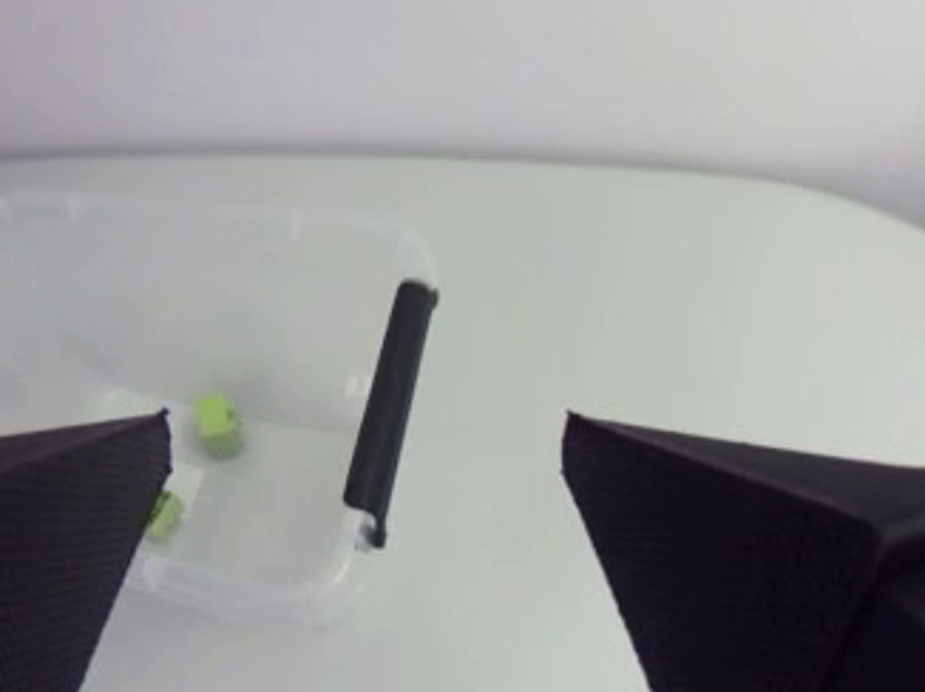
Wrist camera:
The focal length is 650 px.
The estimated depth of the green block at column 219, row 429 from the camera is 40.5 centimetres.
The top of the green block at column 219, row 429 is 3.2 centimetres above the table.
